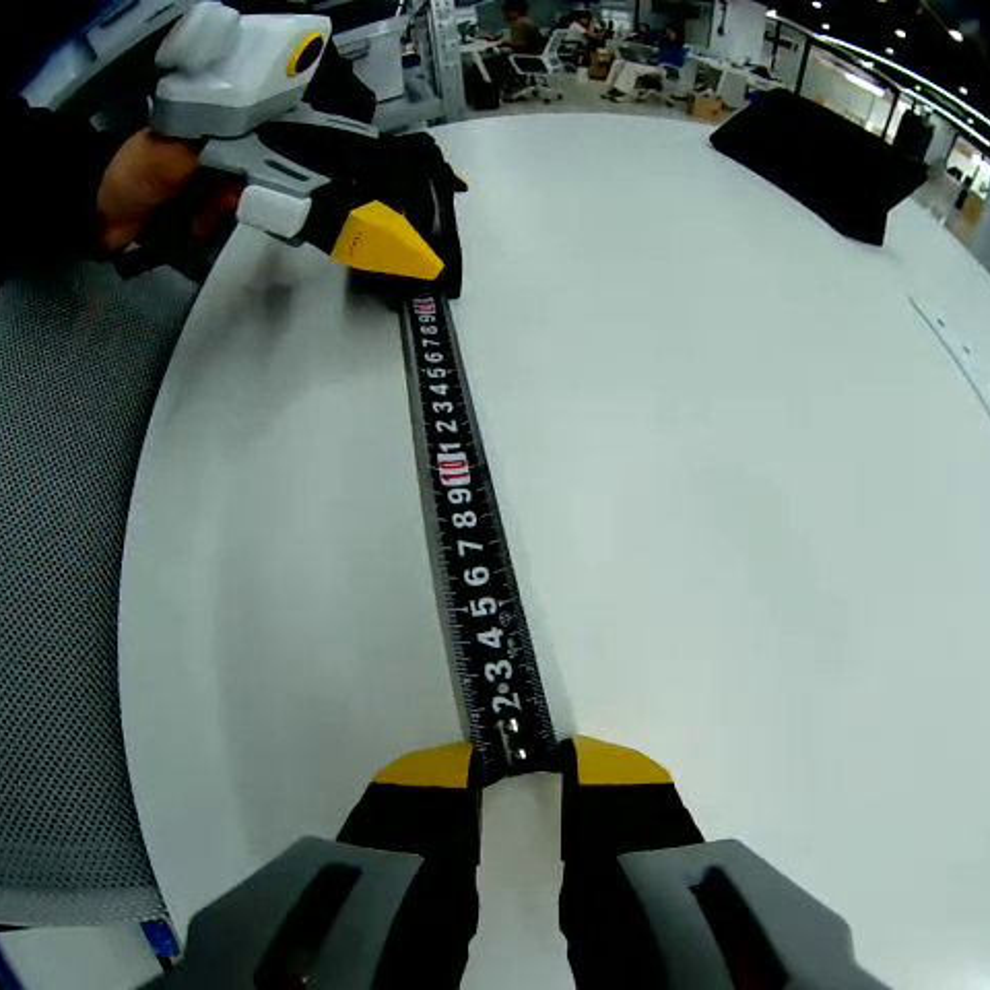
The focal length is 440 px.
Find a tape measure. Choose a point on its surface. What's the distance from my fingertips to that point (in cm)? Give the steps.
Where the fingertips would meet: pixel (534, 722), depth ≈ 12.5 cm
Tape measure: pixel (491, 658), depth ≈ 11.8 cm
Forward = object depth − fingertip depth = 11.8 − 12.5 = -0.7 cm
Right of the fingertips ≈ -1.2 cm
Down from the fingertips ≈ -2.4 cm
Straight-line distance = √(forward² + right² + down²) = √((-0.7)² + (-1.2)² + (-2.4)²) = 2.8 cm
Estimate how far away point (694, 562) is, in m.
0.138
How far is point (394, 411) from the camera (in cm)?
16.6
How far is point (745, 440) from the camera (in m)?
0.153
